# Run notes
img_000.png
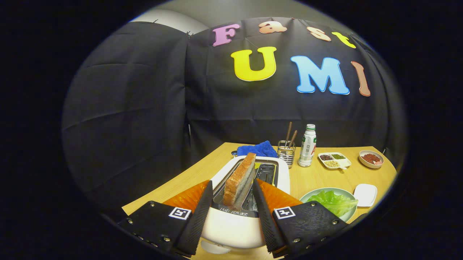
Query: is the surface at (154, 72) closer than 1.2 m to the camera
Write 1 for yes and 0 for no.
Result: 1
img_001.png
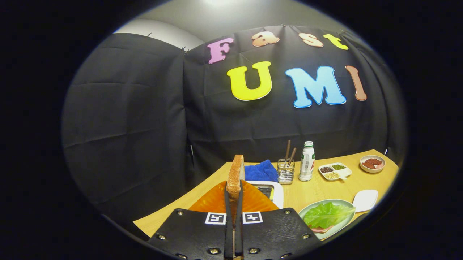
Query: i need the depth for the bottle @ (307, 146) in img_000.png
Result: Approx. 0.409 m.
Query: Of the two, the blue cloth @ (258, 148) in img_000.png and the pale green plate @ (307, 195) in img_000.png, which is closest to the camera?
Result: The pale green plate.
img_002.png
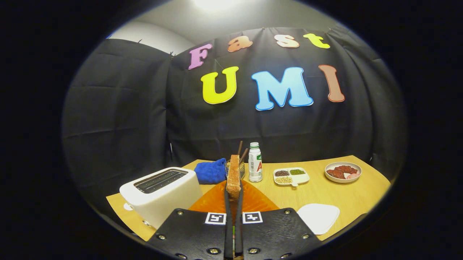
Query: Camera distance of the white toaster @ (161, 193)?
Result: Approx. 0.181 m.
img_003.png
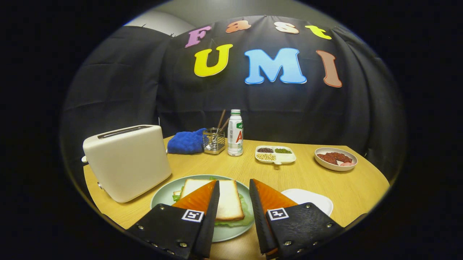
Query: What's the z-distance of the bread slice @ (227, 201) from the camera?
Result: Approx. 0.161 m.
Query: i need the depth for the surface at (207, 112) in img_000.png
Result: Approx. 0.833 m.
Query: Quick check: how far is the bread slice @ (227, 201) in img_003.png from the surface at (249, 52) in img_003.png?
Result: Approx. 0.824 m.
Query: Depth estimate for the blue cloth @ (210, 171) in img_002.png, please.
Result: Approx. 0.514 m.
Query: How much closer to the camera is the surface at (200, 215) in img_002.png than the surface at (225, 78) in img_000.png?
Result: 0.652 m.
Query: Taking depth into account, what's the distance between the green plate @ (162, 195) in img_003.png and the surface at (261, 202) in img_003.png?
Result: Approx. 0.221 m.
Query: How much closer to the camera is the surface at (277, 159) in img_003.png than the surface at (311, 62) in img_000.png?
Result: 0.064 m.
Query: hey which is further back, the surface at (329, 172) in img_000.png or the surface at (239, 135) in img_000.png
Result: The surface at (239, 135) in img_000.png.
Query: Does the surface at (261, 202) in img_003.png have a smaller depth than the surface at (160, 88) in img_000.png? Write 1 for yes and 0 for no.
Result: 1
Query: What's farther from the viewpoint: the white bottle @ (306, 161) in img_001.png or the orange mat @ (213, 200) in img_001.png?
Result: The white bottle.
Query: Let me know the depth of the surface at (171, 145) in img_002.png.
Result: Approx. 0.996 m.
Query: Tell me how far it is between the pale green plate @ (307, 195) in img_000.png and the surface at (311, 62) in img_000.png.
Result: Approx. 0.772 m.
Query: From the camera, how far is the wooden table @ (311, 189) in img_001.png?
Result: Approx. 0.353 m.
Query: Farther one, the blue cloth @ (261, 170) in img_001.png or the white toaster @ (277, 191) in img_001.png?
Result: The blue cloth.
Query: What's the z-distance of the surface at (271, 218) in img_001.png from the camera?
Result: Approx. 0.057 m.
